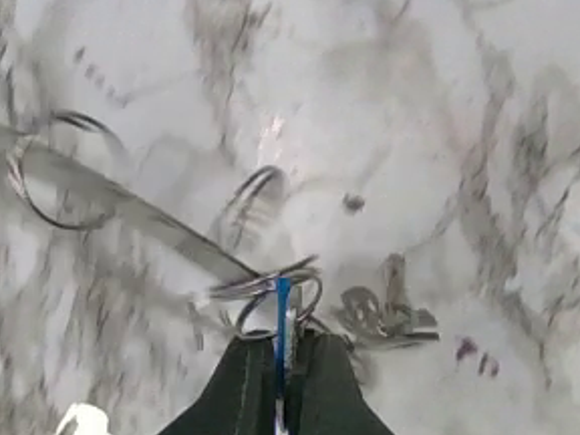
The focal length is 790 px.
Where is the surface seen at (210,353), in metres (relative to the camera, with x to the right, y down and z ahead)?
(-0.034, 0.058, 0.338)

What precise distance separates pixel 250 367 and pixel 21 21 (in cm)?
33.2

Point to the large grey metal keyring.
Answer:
(91, 184)

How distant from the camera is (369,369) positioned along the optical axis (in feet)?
1.07

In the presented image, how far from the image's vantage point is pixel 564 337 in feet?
1.04

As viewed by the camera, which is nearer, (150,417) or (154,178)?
(150,417)

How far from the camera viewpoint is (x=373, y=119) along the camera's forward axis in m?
0.36

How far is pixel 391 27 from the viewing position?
0.37m

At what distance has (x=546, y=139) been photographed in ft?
1.12

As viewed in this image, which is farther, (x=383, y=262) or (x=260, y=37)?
(x=260, y=37)

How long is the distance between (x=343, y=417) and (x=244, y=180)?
0.864 ft

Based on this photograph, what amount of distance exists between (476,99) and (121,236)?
6.72 inches

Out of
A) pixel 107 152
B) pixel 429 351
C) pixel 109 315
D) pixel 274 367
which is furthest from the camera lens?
pixel 107 152

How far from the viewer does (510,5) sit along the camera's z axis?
1.191ft

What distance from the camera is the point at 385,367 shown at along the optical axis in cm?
32.5

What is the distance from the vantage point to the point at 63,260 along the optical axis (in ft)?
1.19

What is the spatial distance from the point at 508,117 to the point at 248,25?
13.0cm

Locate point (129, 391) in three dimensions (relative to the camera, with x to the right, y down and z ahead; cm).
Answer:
(-6.9, 7.5, 33.9)
